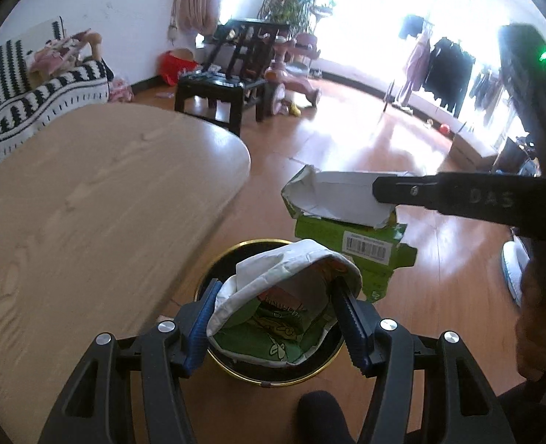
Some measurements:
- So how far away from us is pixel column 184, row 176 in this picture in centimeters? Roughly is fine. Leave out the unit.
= 21
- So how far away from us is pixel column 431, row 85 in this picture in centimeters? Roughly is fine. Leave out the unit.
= 154
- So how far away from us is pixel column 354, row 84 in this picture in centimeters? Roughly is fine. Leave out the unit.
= 253
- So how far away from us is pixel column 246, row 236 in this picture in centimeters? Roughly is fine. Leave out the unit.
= 72
